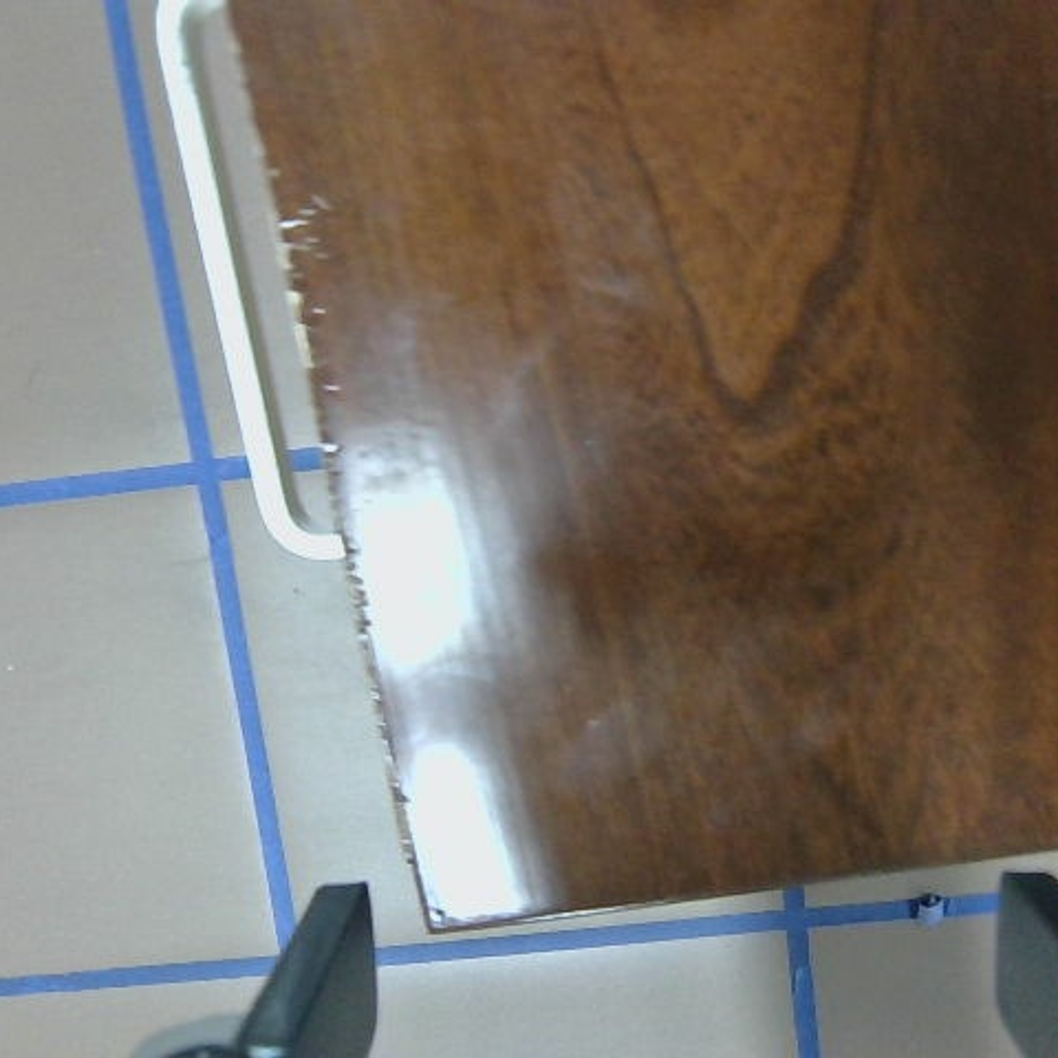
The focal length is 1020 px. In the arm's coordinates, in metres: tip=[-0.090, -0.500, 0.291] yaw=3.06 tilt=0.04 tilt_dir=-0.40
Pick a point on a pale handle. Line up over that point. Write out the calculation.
Pale handle: pixel (221, 287)
Where the gripper would land: (665, 731)
Offset right in the picture ≈ -0.124 m
Offset up in the picture ≈ 0.115 m
Picture right, in the arm's axes = (cos(yaw), sin(yaw)) = (cos(3.06), sin(3.06)) = (-0.997, 0.082)
Picture up, in the arm's axes = (-sin(yaw), cos(yaw)) = (-0.082, -0.997)
Move = offset right × picture right + offset up × picture up = -0.124 × (-0.997, 0.082) + 0.115 × (-0.082, -0.997) = (0.114, -0.125) m
Target = tip + move = (-0.090, -0.500) + (0.114, -0.125) = (0.024, -0.625) m
Length of the move = √(0.114² + (-0.125)²) = 0.169 m
Already lined up (within 0.02 m)? 0.169 ≥ 0.02, so no
